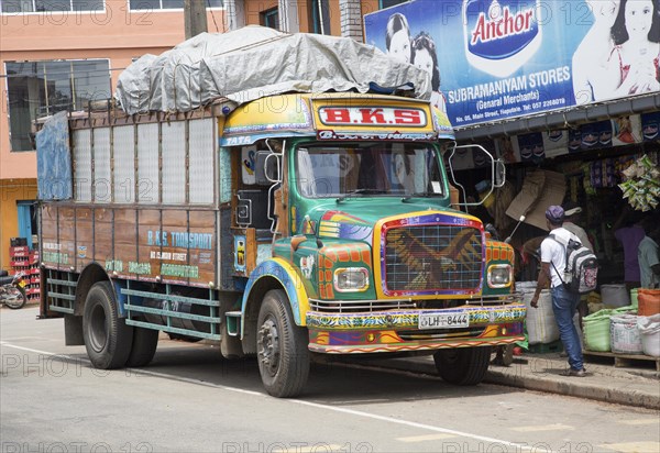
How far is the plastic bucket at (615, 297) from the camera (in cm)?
1414.1
